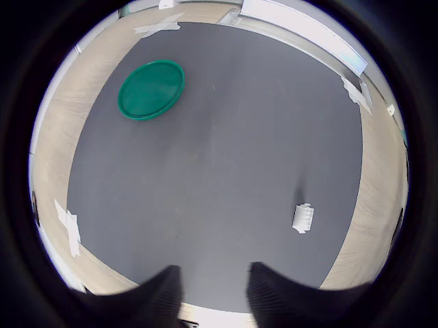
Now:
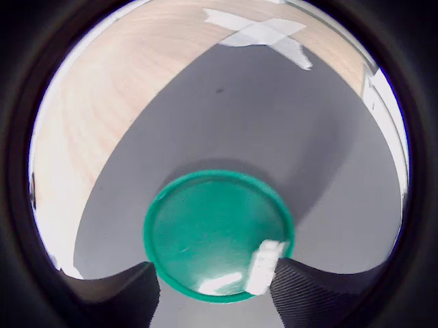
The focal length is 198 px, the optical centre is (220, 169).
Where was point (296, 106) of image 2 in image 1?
[173, 40]
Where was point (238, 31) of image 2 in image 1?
[149, 31]
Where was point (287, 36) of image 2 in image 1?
[171, 22]
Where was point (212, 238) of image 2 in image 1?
[148, 84]
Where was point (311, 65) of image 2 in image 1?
[182, 26]
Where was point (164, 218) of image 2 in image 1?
[127, 88]
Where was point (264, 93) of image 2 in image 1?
[160, 43]
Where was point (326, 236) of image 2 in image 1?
[205, 66]
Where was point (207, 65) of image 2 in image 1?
[137, 46]
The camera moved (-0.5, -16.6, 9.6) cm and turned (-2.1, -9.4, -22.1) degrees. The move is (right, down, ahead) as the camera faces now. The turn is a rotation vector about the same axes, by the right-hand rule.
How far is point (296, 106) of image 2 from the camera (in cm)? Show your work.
In image 1: (173, 40)
Lens distortion: too large to triangulate
Depth ≈ 10.6 cm
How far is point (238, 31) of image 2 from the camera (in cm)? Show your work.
In image 1: (149, 31)
Lens distortion: too large to triangulate
Depth ≈ 11.5 cm
